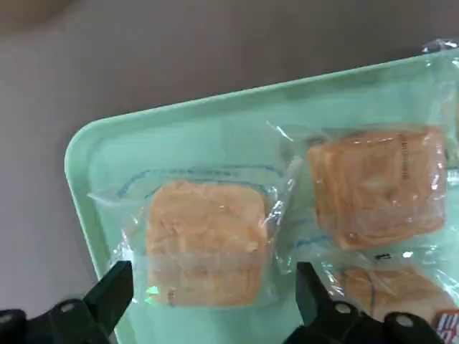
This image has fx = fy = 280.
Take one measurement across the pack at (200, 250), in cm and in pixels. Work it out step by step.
True size: about 9.6 cm
Endpoints: (194, 167), (205, 306)
Size in pixels = sqrt((205 - 194)^2 + (306 - 167)^2) = 139 px
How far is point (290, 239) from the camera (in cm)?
22.0
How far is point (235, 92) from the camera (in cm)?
20.1
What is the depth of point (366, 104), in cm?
20.5
